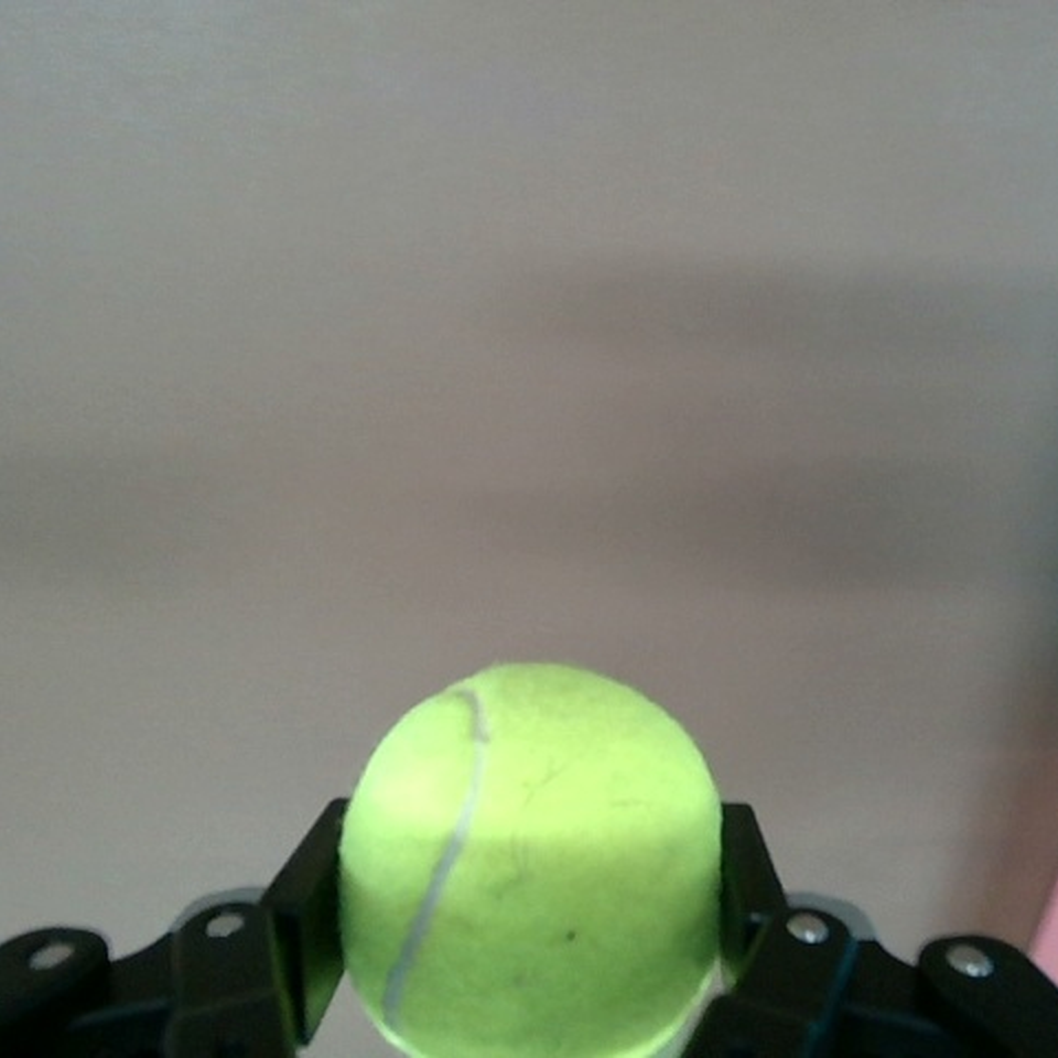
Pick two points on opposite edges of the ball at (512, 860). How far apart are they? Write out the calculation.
Actual size ~ 6.1 cm
Endpoints: (340, 860), (719, 860)
Size in the image = 719 - 340 = 379 px
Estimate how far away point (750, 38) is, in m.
0.336
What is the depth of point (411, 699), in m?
0.450
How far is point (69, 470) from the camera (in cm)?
38.2
